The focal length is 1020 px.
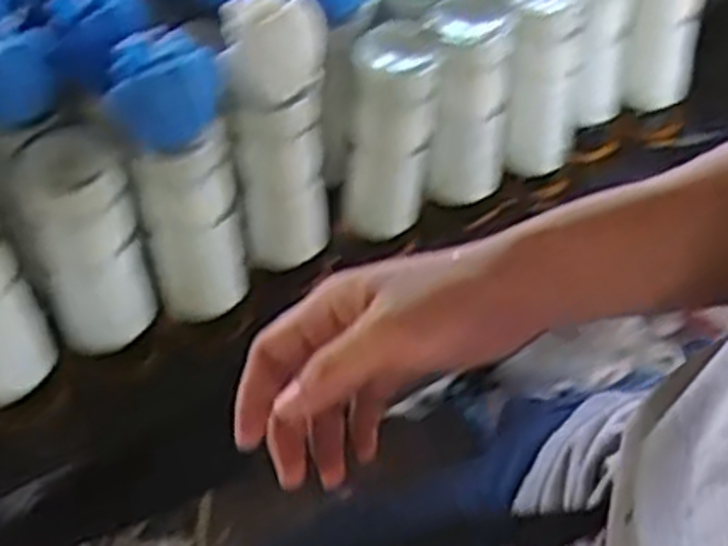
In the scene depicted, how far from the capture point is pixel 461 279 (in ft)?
1.53

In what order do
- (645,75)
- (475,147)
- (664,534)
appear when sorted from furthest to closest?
(645,75) → (475,147) → (664,534)

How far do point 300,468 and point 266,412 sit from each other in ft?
0.11

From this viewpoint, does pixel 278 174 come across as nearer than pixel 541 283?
No

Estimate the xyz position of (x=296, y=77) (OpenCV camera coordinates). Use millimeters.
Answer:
(-47, -137, 713)

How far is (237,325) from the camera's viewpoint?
2.680 feet

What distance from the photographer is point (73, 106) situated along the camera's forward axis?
2.280 ft

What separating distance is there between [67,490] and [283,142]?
1.003ft

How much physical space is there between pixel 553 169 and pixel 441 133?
16.4cm

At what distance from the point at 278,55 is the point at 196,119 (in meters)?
0.07

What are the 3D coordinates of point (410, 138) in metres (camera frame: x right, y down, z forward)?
(0.037, -0.106, 0.800)

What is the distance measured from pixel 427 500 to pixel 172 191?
0.27 meters

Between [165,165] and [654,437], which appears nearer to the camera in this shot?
[654,437]

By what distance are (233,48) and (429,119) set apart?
6.83 inches

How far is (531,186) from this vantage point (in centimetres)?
92.9

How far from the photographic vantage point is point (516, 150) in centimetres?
87.9

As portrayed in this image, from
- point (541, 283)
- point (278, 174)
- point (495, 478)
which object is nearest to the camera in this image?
point (541, 283)

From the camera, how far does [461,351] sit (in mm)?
473

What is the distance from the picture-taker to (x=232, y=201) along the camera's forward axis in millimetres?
743

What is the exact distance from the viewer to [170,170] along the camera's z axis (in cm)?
69.1

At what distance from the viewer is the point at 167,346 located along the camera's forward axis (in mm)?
803

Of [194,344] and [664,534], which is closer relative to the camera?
[664,534]

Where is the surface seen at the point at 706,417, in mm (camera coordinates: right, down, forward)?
(142, 60, 419)
